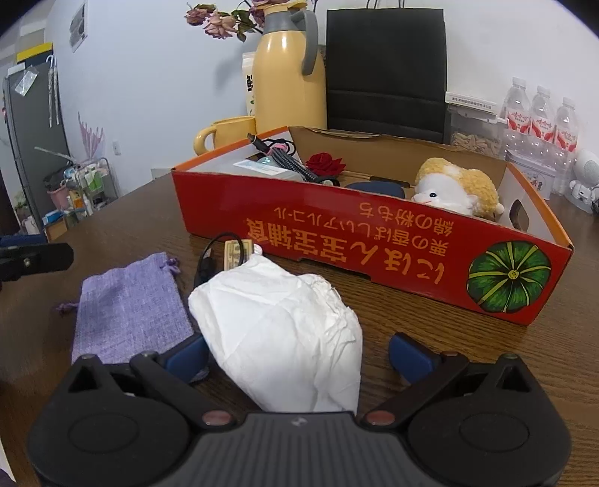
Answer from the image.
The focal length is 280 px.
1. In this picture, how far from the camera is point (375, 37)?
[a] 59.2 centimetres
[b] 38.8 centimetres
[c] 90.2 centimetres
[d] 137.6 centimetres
[b] 38.8 centimetres
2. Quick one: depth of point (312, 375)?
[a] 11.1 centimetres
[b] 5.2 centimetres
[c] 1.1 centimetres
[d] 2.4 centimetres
[a] 11.1 centimetres
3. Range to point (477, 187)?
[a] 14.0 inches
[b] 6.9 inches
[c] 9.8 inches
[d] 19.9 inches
[c] 9.8 inches
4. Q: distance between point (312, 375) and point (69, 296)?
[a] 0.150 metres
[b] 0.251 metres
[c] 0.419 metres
[b] 0.251 metres
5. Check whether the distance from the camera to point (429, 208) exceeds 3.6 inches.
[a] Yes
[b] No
[a] Yes
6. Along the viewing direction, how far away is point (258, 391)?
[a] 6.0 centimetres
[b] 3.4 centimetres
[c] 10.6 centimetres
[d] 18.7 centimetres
[c] 10.6 centimetres
